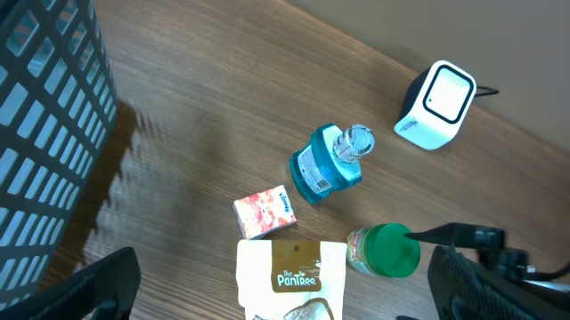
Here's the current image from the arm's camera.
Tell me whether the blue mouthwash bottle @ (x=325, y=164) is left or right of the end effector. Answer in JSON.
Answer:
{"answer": "right"}
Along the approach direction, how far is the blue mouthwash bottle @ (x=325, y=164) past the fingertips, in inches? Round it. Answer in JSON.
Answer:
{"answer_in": 8}
